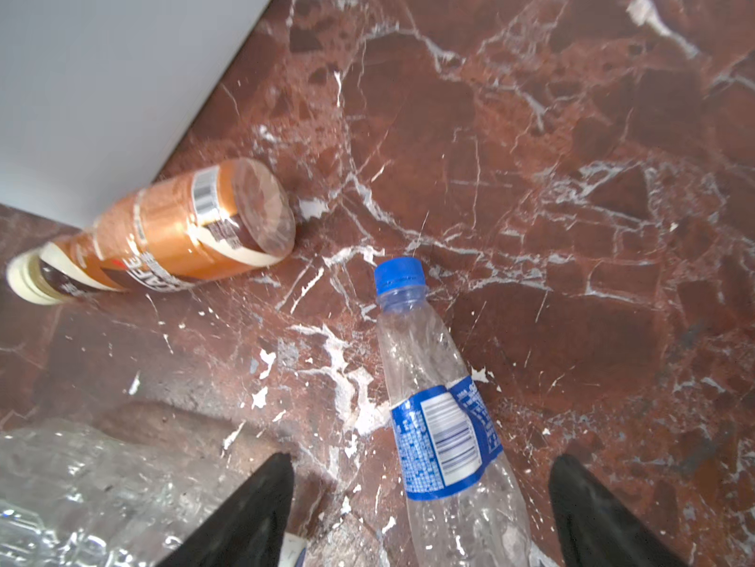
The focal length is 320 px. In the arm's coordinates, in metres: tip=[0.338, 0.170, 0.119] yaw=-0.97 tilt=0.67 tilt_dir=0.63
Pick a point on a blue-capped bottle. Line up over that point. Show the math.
Blue-capped bottle: at (464, 499)
Where the gripper would land: (415, 431)
Error right in the picture ≈ 0.021 m
Error up in the picture ≈ -0.026 m
Picture right, in the arm's axes = (cos(yaw), sin(yaw)) = (cos(-0.97), sin(-0.97)) = (0.565, -0.825)
Picture up, in the arm's axes = (-sin(yaw), cos(yaw)) = (0.825, 0.565)
Move = error right × picture right + error up × picture up = 0.021 × (0.565, -0.825) + (-0.026) × (0.825, 0.565) = (-0.010, -0.032) m
New position = tip + move = (0.338, 0.170) + (-0.010, -0.032) = (0.328, 0.138) m
Distance to move = √((-0.010)² + (-0.032)²) = 0.034 m
Lined up already (within 0.02 m)? 0.034 ≥ 0.02, so no
